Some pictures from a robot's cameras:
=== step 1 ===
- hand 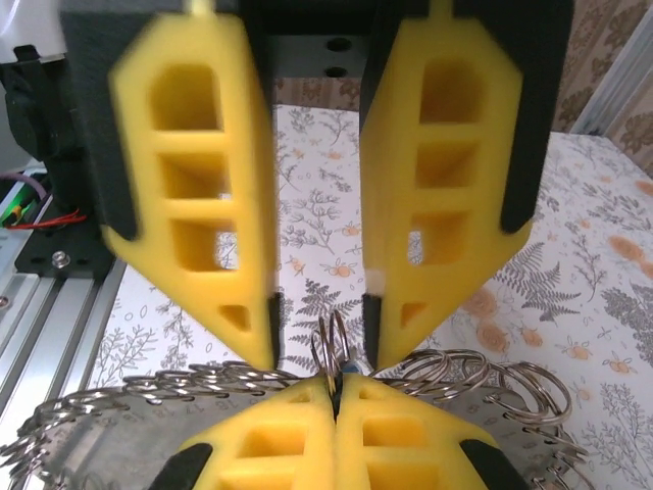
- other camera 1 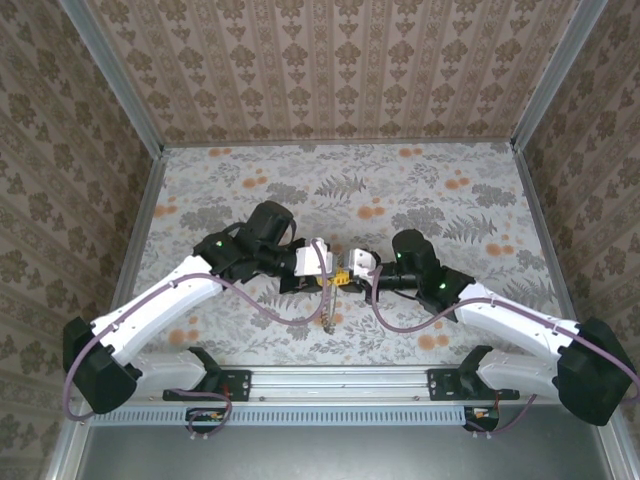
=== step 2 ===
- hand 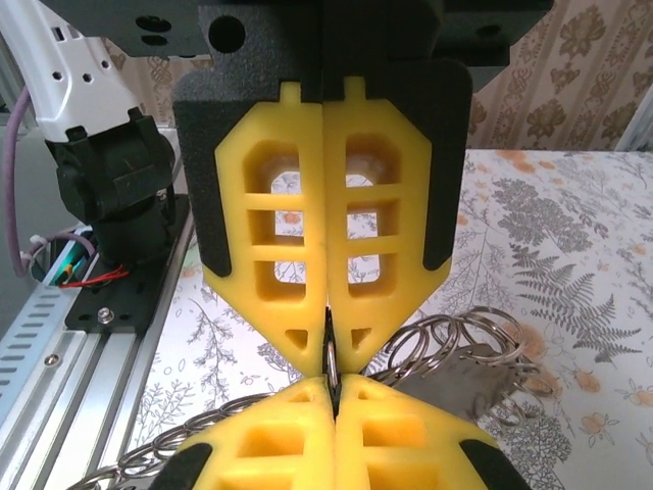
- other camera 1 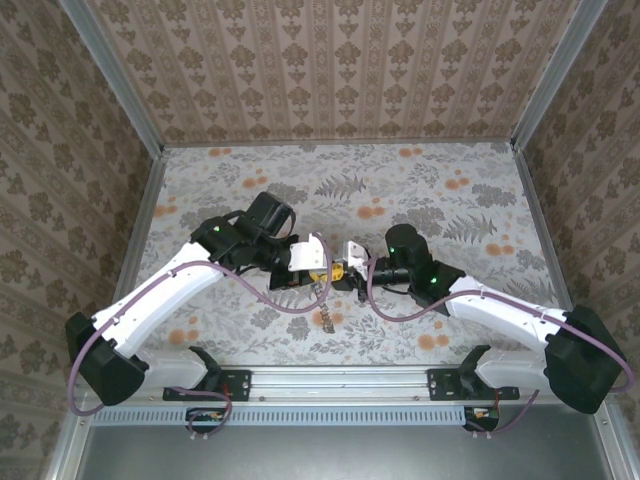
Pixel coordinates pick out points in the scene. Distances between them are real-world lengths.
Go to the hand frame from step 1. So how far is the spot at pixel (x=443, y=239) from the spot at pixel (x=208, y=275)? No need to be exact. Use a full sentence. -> The spot at pixel (x=443, y=239) and the spot at pixel (x=208, y=275) sit about 5 cm from each other.
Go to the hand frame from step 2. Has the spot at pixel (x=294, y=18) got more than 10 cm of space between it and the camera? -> nope
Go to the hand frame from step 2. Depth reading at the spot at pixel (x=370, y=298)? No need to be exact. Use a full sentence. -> The depth of the spot at pixel (x=370, y=298) is 9 cm.
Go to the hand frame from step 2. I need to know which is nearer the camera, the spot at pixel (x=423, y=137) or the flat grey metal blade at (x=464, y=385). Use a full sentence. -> Of the spot at pixel (x=423, y=137) and the flat grey metal blade at (x=464, y=385), the camera is closer to the spot at pixel (x=423, y=137).
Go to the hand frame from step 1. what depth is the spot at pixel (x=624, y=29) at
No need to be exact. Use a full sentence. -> The camera depth at the spot at pixel (x=624, y=29) is 64 cm.
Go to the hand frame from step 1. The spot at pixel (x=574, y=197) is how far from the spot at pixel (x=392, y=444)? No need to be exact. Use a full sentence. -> The real-world distance between the spot at pixel (x=392, y=444) and the spot at pixel (x=574, y=197) is approximately 57 cm.
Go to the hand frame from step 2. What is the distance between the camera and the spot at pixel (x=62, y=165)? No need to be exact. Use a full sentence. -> The spot at pixel (x=62, y=165) is at a depth of 31 cm.
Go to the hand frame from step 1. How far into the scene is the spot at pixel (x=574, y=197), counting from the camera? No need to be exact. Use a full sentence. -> The spot at pixel (x=574, y=197) is at a depth of 53 cm.
